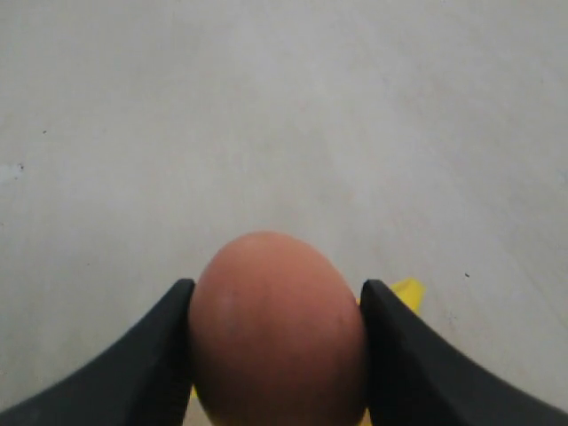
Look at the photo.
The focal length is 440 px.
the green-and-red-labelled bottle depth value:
No green-and-red-labelled bottle in this image
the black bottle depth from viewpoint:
No black bottle visible
